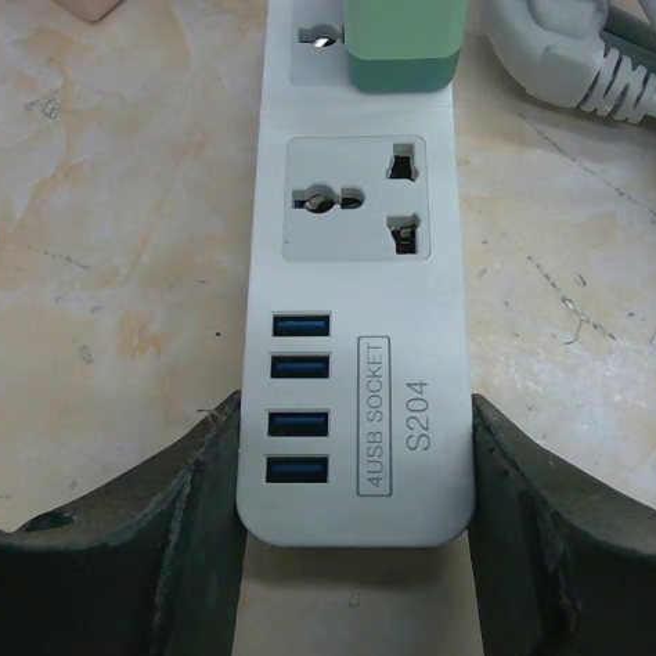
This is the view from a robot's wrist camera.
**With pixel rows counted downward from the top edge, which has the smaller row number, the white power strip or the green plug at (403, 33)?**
the green plug

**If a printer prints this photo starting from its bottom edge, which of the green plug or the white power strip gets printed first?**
the white power strip

